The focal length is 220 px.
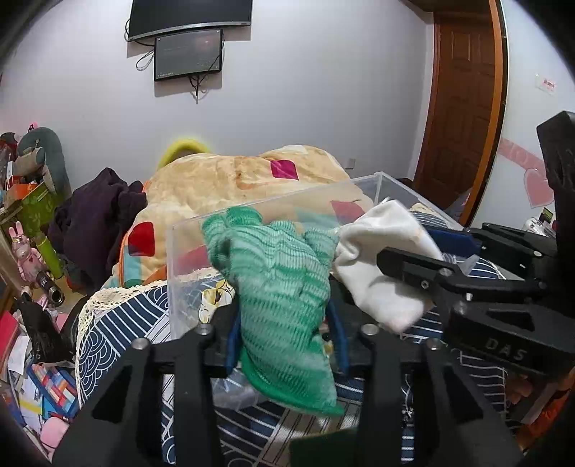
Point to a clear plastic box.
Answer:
(187, 230)

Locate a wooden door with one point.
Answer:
(464, 108)

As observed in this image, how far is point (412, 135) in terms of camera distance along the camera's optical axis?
1.850 metres

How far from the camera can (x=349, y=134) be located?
5.278 feet

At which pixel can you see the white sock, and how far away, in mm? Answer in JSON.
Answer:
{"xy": [377, 273], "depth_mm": 142}

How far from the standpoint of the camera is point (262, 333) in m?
0.077

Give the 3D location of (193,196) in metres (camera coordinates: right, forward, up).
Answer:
(-0.258, 0.561, 0.100)

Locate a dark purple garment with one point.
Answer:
(97, 216)

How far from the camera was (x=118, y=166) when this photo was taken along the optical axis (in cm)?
107.2

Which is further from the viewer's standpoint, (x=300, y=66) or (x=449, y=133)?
(x=449, y=133)

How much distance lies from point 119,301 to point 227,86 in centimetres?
133.6

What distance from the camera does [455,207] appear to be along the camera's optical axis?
4.626 feet

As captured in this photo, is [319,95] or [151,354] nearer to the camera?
[151,354]

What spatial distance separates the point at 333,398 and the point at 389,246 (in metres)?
0.101

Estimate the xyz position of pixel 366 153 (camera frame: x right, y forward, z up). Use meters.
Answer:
(0.688, 1.777, 0.702)

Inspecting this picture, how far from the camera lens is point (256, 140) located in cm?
138.7

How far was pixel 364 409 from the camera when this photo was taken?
47 mm

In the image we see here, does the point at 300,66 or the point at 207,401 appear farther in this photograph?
the point at 300,66

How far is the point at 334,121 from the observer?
1498mm

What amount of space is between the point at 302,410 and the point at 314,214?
20.6cm

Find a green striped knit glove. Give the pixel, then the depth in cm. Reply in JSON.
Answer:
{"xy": [280, 287], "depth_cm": 8.5}

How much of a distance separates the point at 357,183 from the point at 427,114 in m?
2.225
